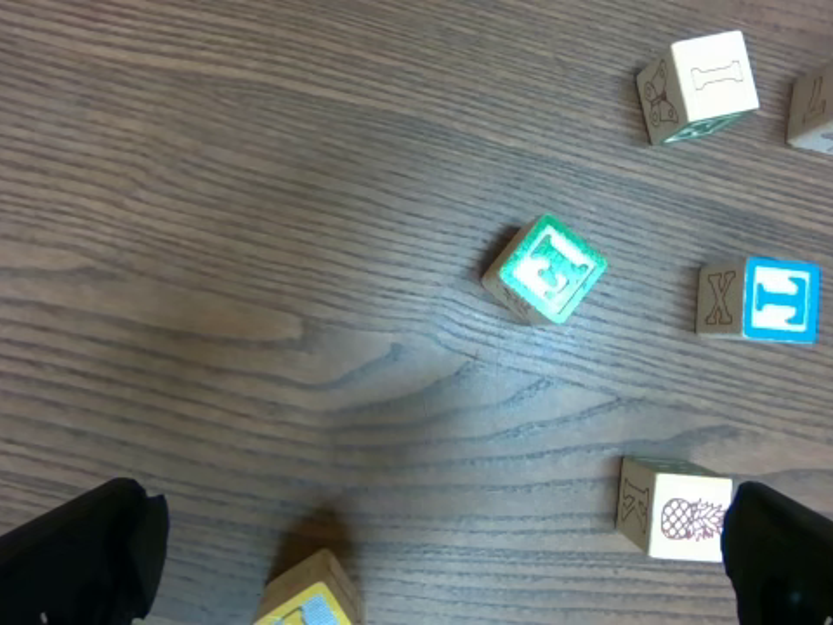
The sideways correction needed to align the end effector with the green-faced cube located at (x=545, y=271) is 43mm to the right.
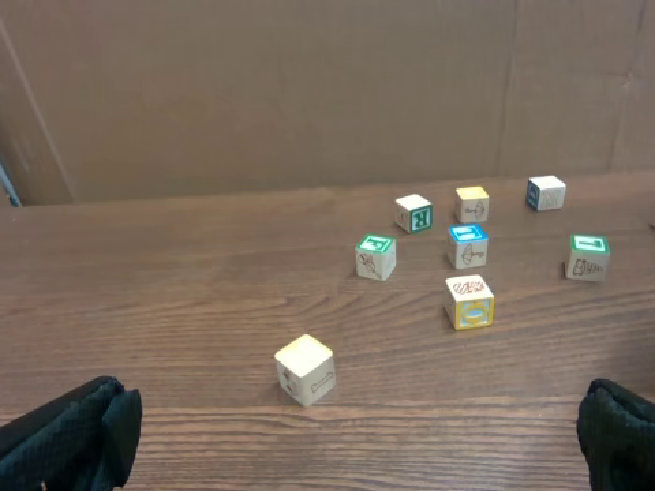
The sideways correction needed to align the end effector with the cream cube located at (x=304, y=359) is 26mm to the left.
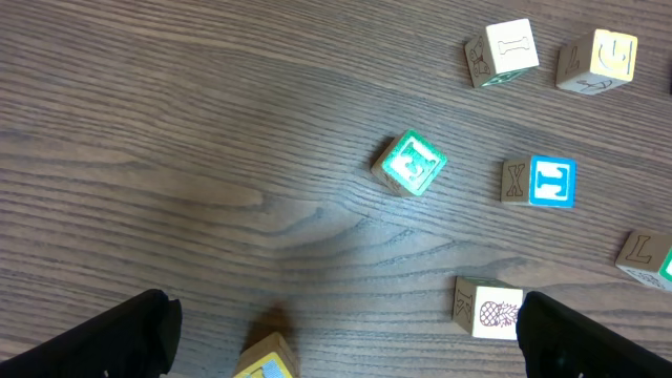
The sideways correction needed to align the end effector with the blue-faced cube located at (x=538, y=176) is 125mm to the right.
